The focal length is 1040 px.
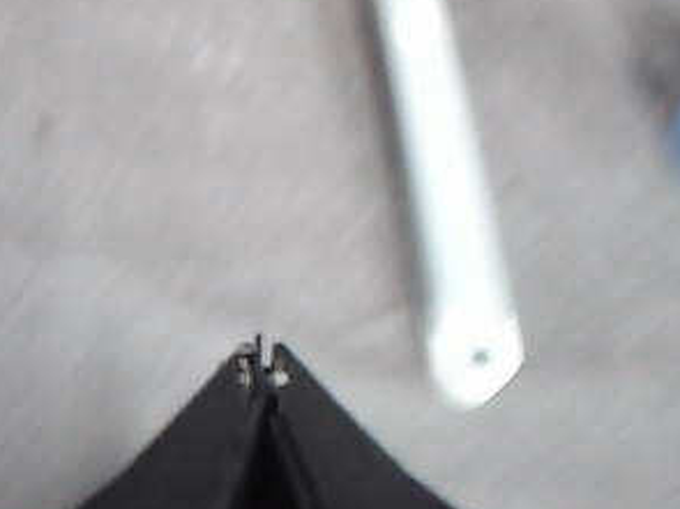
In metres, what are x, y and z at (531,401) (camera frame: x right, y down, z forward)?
(0.047, 0.036, 0.268)

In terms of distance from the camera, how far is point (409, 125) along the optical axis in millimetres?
304

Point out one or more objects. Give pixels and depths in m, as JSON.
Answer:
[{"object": "cup brush", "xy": [409, 28], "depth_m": 0.318}]

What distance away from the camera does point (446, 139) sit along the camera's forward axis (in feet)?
0.967

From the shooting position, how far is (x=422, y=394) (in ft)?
0.835

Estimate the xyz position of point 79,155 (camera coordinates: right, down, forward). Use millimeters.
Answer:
(-65, -25, 255)

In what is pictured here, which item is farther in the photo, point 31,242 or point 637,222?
point 637,222

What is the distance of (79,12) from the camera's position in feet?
0.948

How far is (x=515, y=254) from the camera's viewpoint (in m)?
0.302

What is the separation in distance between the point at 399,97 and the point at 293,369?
0.199m

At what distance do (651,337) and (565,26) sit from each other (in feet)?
0.481

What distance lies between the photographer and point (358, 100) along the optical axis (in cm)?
31.8

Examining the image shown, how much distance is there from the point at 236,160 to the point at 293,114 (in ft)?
0.100

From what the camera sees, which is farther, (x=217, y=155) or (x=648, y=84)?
(x=648, y=84)

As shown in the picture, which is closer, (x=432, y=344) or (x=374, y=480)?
(x=374, y=480)

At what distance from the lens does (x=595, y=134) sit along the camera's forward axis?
360 millimetres

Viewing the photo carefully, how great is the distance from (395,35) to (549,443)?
131 mm

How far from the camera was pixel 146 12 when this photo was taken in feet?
0.988
